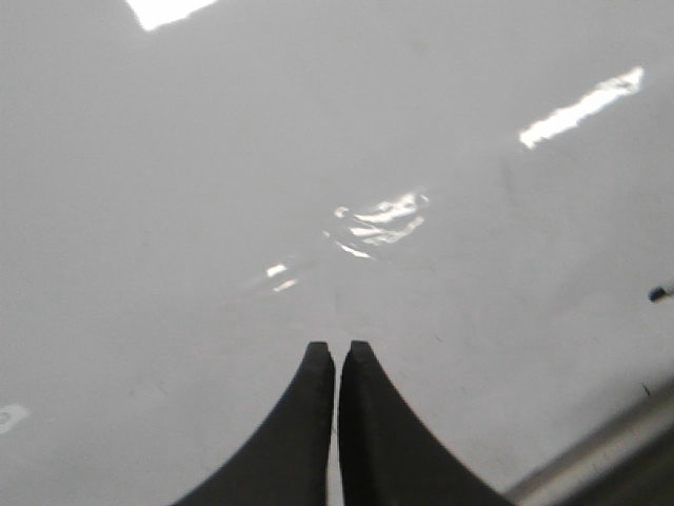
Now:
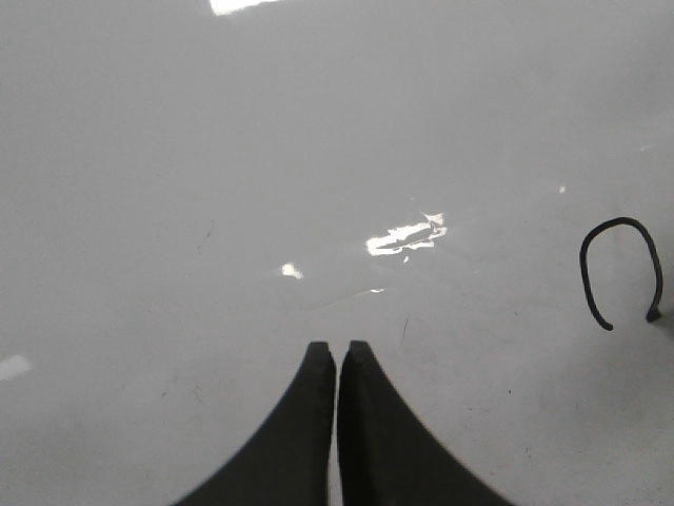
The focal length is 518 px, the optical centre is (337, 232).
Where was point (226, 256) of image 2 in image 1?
[165, 259]
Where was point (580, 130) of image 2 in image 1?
[469, 96]
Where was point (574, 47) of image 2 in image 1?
[453, 23]
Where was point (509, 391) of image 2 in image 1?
[437, 337]
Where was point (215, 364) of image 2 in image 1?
[170, 357]
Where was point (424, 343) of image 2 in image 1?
[357, 307]
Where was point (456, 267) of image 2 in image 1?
[376, 235]
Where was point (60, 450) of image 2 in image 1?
[40, 456]
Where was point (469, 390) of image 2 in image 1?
[402, 342]
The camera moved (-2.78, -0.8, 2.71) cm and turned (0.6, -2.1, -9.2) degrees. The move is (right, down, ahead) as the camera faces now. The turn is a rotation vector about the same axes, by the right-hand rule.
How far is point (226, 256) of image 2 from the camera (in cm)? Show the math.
In image 1: (165, 259)
Lens distortion: small
Without the rotation = (165, 259) rotated by (-0.6, 2.1, 9.2) degrees = (183, 238)
Disparity in x = 183 − 226 = -43 px
Pixels from centre = 183 − 337 = -154 px
Depth = (focal length × move right − pixels from centre × move ahead) / disparity = (518 × (-2.78) − (-154) × 2.71) / (-43) = (-1440.04 − (-417.34)) / (-43) = -1022.7 / (-43) = 23.8 cm
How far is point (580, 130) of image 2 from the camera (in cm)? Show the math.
In image 1: (469, 96)
Lens distortion: small
Without the rotation = (469, 96) rotated by (-0.6, 2.1, 9.2) degrees = (509, 125)
Disparity in x = 509 − 580 = -71 px
Pixels from centre = 509 − 337 = 172 px
Depth = (focal length × move right − pixels from centre × move ahead) / disparity = (518 × (-2.78) − 172 × 2.71) / (-71) = (-1440.04 − 466.12) / (-71) = -1906.16 / (-71) = 26.8 cm
